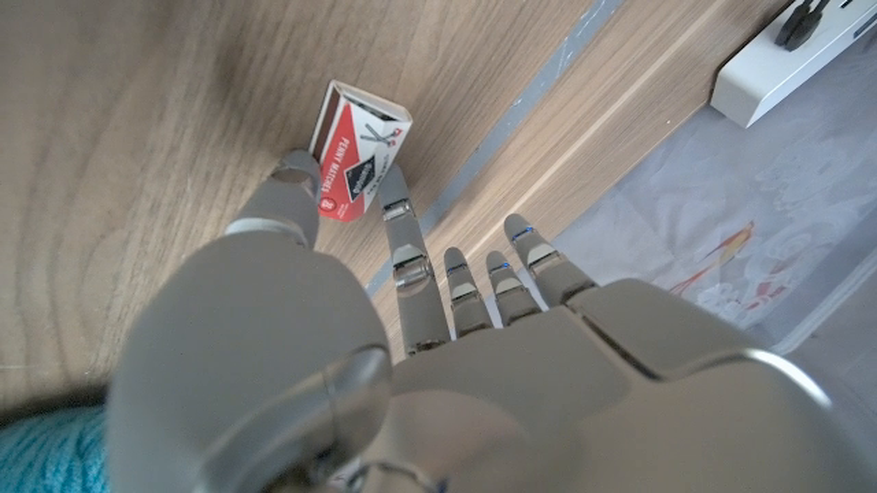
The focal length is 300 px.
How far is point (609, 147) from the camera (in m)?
0.295
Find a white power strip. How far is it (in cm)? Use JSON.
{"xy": [765, 73], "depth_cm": 26.1}
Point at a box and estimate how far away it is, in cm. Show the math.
Pixel: (363, 123)
Endpoints: (311, 140), (386, 170)
Span in the image = √((386 - 311)² + (170 - 140)²) = 81 px
Actual span ≈ 3.3 cm
Depth = focal length · actual span / span in the image = 300 · 3.3 / 81 = 12.2 cm
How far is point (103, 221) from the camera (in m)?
0.113
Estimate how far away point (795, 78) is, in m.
0.266
